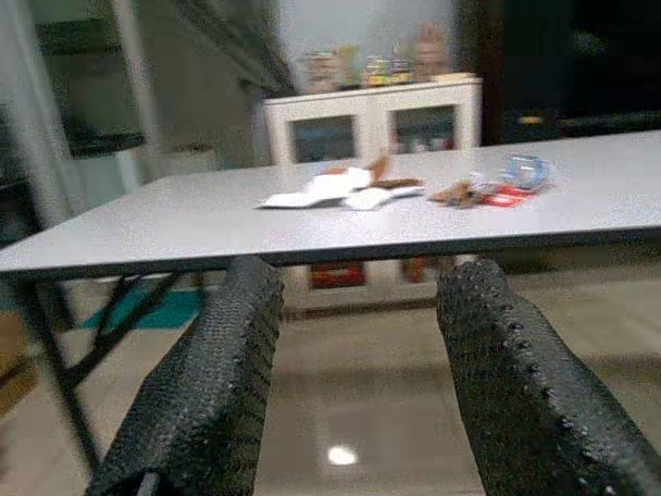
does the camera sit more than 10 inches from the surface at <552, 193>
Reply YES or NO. YES
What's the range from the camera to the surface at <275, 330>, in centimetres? 9.5 centimetres
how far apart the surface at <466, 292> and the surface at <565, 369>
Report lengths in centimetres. 2.7 centimetres
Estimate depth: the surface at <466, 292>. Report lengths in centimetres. 8.9 centimetres
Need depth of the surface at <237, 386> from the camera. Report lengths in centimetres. 6.3 centimetres
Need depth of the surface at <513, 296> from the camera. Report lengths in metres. 0.081 metres
